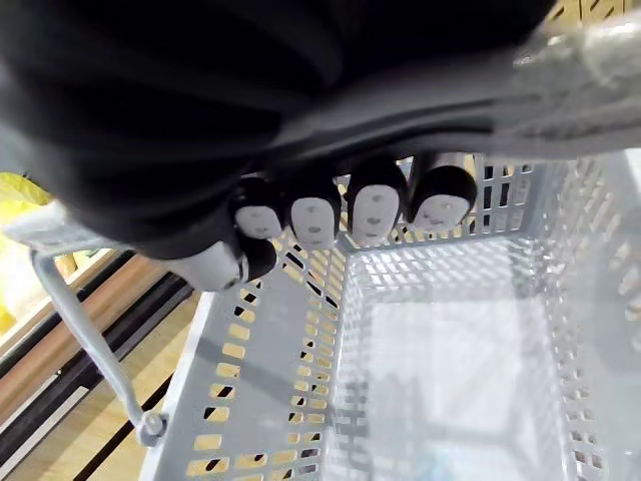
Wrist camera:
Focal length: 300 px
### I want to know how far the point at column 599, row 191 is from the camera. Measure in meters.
0.164 meters

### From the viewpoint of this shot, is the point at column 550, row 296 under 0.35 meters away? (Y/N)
Y

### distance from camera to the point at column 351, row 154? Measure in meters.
0.077 meters

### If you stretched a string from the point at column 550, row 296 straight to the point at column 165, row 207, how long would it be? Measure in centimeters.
32.4 centimeters

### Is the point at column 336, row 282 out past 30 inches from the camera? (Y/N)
N

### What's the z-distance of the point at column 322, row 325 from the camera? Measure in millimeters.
331 millimeters

